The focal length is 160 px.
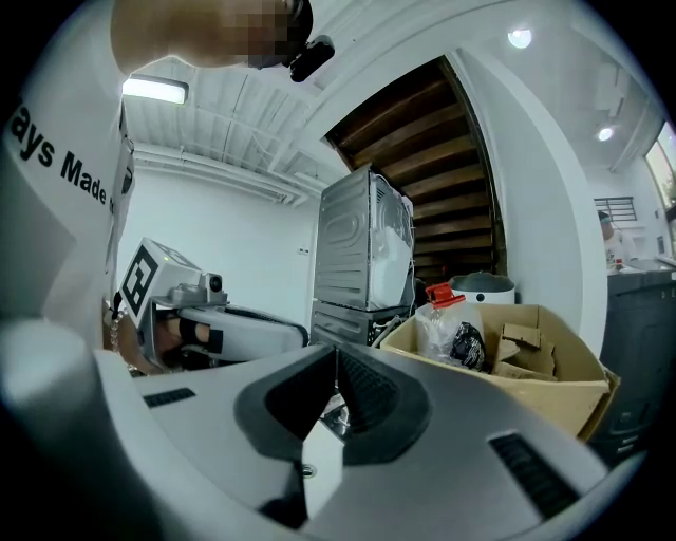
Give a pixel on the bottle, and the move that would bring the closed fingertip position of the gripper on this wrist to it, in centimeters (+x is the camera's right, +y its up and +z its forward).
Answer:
(444, 321), offset (35.9, -12.9, 35.5)

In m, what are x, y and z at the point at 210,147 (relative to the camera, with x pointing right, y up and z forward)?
(-1.681, 1.577, 1.470)

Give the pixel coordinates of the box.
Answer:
(527, 369)

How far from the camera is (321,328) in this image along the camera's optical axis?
1.015 metres

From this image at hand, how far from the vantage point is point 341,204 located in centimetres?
99.7

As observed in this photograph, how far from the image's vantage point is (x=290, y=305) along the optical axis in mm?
2543

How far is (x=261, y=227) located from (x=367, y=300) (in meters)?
2.152

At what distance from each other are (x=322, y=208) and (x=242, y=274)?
1657 mm

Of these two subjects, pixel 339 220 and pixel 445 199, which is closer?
pixel 339 220

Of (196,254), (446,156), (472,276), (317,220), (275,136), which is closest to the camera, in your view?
(472,276)

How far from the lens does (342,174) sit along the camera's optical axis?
185.8 centimetres

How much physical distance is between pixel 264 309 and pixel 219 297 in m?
2.408

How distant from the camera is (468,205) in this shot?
128.2cm

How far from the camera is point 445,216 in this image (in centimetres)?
157.3

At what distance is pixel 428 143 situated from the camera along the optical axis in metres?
1.108

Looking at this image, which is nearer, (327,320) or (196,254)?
(327,320)

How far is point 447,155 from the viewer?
3.439 ft

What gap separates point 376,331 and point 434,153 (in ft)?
5.030

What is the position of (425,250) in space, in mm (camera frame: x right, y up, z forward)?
(1183, 220, 2024)
